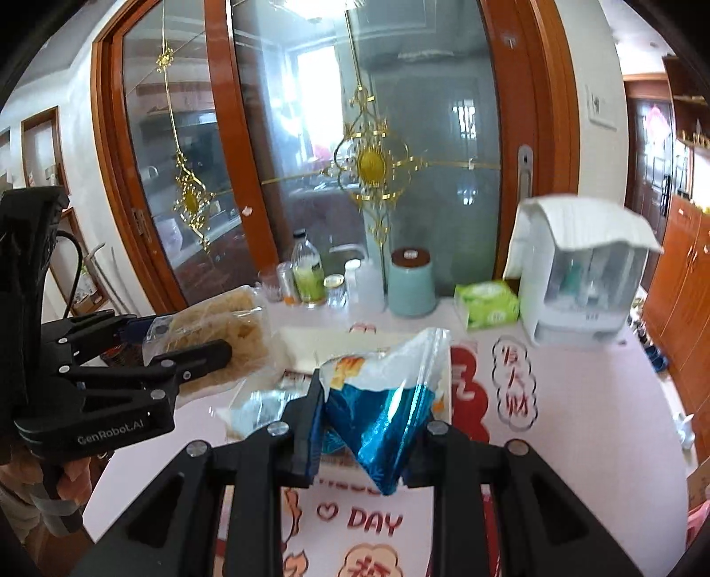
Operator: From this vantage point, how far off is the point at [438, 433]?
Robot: Approx. 0.072 metres.
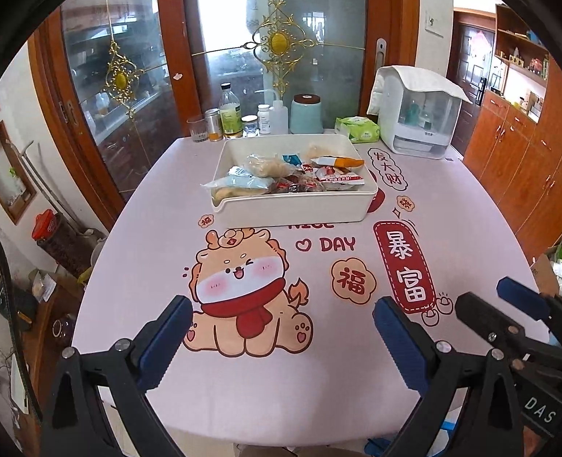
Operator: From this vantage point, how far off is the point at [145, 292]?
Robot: Approx. 0.354 metres.
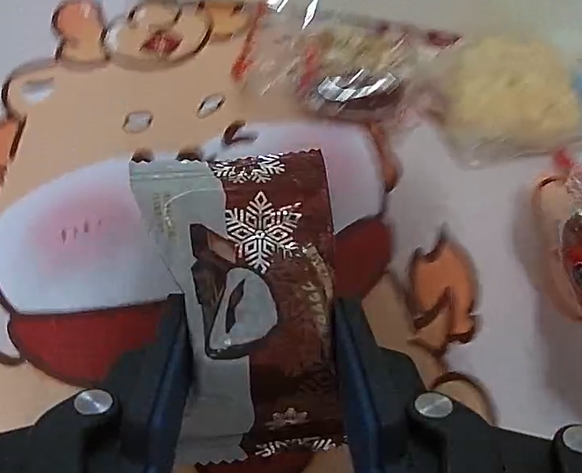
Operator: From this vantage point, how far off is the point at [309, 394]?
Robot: Approx. 0.111 metres.
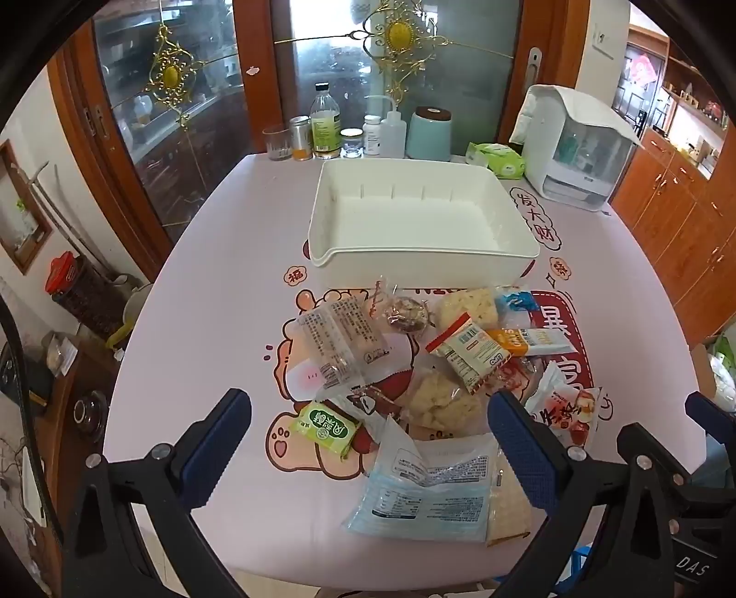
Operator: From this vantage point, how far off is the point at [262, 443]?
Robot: Approx. 0.281 metres.
